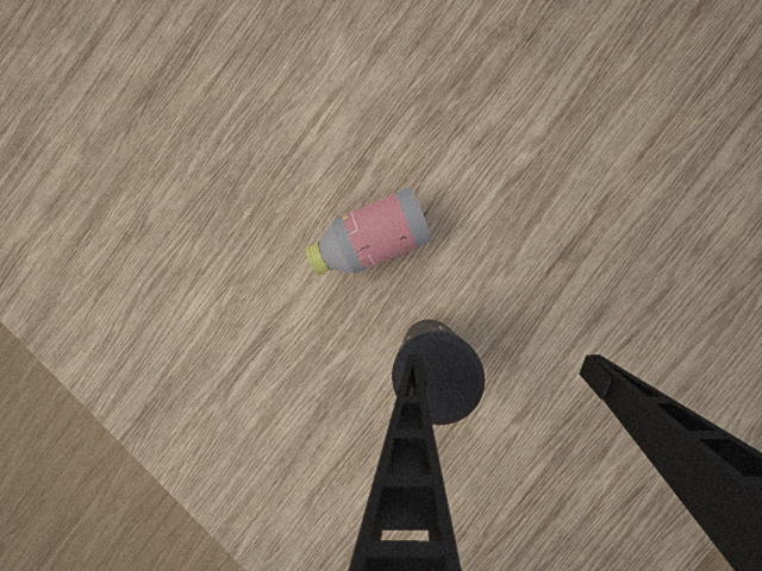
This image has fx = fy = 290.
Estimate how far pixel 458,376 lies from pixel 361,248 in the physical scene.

14.1 cm

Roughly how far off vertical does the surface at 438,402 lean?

90 degrees

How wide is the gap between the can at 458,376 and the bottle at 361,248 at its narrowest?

6.7 cm

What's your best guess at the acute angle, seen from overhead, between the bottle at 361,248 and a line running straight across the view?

22 degrees

